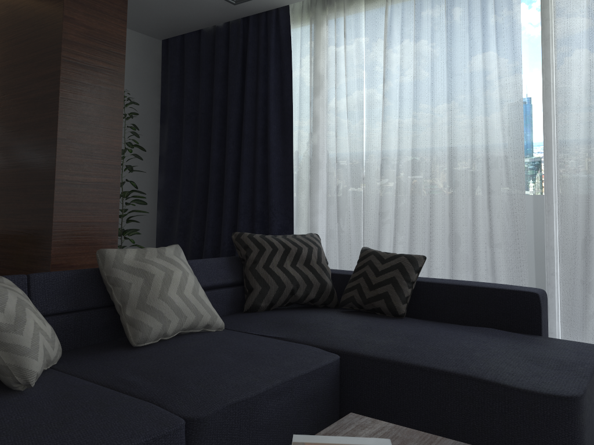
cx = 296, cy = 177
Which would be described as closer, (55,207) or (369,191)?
(55,207)

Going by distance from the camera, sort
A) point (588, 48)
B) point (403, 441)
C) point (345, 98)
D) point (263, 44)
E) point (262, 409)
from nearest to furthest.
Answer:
point (403, 441)
point (262, 409)
point (588, 48)
point (345, 98)
point (263, 44)

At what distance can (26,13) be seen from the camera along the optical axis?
3.39 m

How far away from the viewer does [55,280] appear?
205 cm

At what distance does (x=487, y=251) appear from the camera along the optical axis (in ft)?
10.7

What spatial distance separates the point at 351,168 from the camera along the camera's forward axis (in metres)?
3.83

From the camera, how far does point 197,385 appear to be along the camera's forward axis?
162 cm

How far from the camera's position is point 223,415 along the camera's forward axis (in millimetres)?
1498

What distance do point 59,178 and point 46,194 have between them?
0.43ft

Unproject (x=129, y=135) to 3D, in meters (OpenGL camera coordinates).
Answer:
(-1.55, 0.38, -4.73)

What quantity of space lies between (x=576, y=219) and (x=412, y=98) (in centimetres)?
132

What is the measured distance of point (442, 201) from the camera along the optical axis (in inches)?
136

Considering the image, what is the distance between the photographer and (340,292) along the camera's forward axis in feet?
10.1

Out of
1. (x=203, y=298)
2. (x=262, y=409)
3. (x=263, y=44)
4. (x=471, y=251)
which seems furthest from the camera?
(x=263, y=44)

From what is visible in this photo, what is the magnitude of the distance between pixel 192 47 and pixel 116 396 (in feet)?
12.5

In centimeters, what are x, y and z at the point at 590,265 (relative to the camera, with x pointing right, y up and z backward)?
(162, -49, -283)

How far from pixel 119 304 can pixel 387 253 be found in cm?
149

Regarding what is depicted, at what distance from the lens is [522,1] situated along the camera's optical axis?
332 cm

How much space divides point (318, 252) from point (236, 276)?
51 centimetres

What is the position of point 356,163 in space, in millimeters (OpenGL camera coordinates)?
(444, 103, -3827)

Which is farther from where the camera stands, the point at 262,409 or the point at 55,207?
the point at 55,207

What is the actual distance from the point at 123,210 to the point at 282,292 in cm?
180
